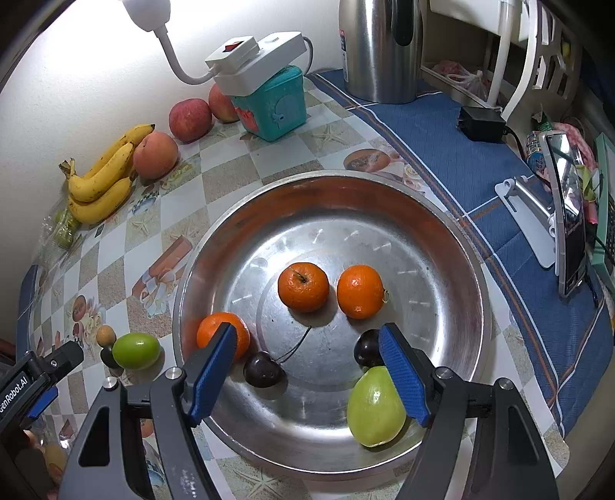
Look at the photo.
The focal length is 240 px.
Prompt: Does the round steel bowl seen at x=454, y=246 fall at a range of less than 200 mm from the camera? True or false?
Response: true

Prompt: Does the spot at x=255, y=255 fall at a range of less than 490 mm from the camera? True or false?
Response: true

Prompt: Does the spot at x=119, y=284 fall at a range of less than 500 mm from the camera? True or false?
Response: true

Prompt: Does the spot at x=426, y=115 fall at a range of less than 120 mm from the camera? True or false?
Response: false

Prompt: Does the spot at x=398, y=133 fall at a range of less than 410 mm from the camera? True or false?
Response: true

